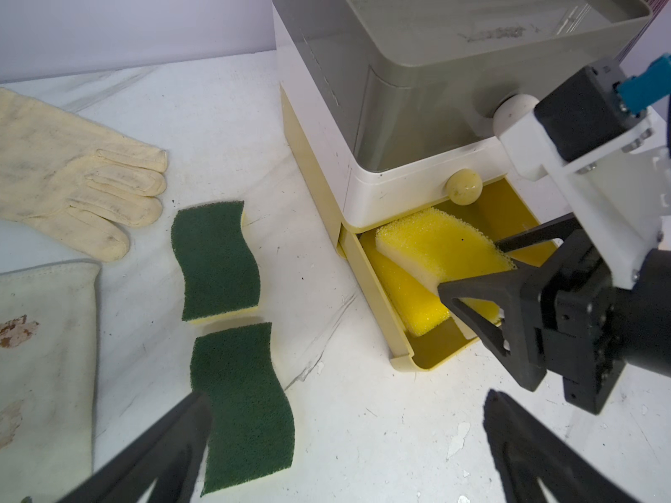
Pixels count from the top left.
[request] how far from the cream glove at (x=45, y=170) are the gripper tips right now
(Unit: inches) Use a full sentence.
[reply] Measured from the fingertips, the cream glove at (x=45, y=170) is 16.3 inches away.
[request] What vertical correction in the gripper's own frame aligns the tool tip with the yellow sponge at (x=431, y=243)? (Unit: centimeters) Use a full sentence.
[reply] In the gripper frame, the vertical correction needed to align with the yellow sponge at (x=431, y=243) is 2.1 centimeters down.
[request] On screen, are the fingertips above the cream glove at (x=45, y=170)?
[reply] No.
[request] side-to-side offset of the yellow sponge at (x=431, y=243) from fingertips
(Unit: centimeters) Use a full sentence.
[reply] The left/right displacement of the yellow sponge at (x=431, y=243) relative to the tool tip is 7.0 centimeters right.
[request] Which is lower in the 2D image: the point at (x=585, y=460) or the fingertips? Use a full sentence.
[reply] In the 2D image, the point at (x=585, y=460) appears lower than the fingertips.
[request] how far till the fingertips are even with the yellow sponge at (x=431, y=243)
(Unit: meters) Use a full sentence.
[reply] The remaining forward travel before the fingers are even with the yellow sponge at (x=431, y=243) is 0.158 meters.
